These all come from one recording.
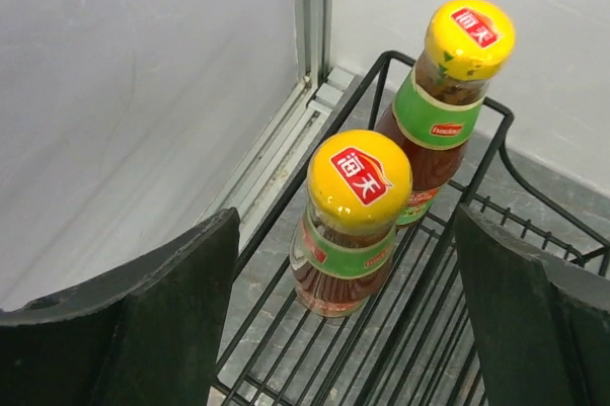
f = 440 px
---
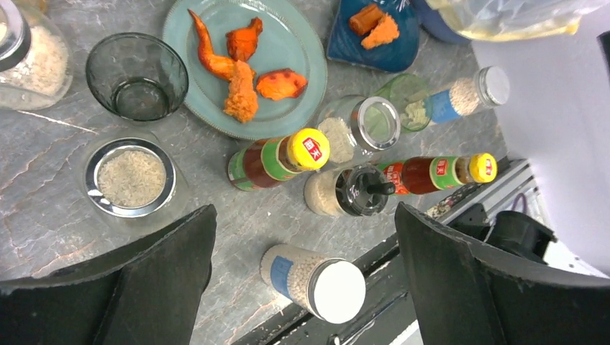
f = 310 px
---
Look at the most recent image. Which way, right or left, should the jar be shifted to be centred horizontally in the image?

Right.

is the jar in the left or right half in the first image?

Right.

